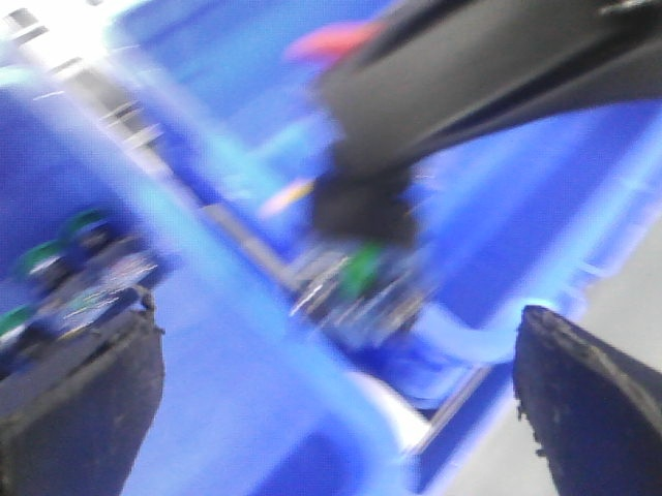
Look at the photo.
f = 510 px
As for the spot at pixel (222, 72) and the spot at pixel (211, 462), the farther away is the spot at pixel (222, 72).
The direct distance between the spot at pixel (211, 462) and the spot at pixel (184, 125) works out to 23.1 cm.
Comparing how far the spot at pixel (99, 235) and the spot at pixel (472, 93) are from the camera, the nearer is the spot at pixel (472, 93).
